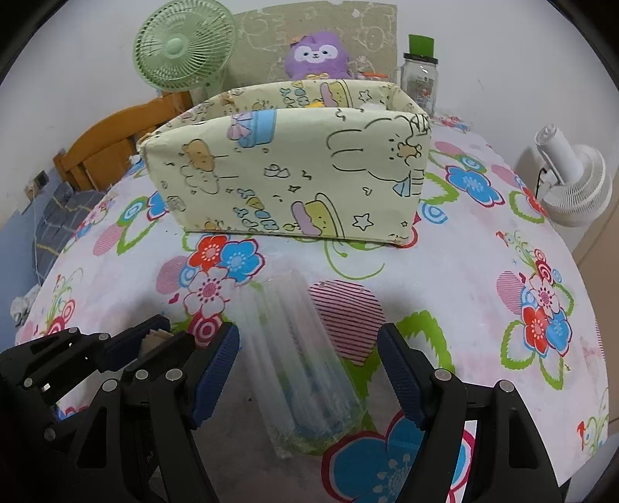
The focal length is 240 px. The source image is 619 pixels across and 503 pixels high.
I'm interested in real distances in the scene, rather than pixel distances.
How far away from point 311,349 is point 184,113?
8.74 inches

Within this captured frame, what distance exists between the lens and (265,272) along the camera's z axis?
16.6 centimetres

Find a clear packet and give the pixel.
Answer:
[298,356]

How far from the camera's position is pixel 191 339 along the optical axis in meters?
0.130

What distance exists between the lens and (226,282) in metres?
0.164

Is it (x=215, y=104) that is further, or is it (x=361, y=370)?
(x=215, y=104)

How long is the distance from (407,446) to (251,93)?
33.4cm

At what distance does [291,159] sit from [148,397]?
0.133 metres

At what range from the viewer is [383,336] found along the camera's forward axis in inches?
4.09

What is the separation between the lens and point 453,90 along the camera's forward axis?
0.397 meters

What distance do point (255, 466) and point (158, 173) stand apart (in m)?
0.199

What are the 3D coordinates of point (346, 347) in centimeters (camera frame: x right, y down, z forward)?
(2.2, 4.6, 12.8)

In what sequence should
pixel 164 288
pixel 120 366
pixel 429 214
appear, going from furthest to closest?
1. pixel 429 214
2. pixel 164 288
3. pixel 120 366

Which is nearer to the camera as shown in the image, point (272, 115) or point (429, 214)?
point (272, 115)

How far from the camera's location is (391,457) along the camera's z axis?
0.086 m

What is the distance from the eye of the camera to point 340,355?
0.412 feet

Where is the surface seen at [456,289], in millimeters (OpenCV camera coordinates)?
(103, 17, 142)

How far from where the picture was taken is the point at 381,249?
0.558ft
